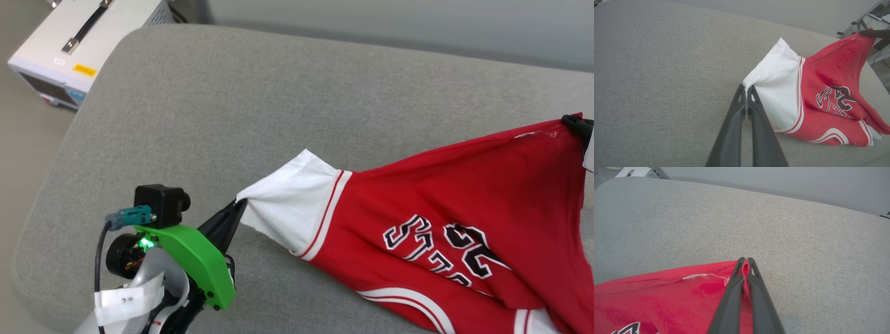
Query: What's the depth of the spot at (844, 261) in this frame?
Result: Approximately 0.211 meters.
Query: Is the spot at (720, 174) more remote from the camera than the spot at (798, 322)? (Y/N)
Result: Y.
Query: Estimate how far from the lens the spot at (803, 224) is.
Result: Roughly 0.245 meters from the viewpoint.
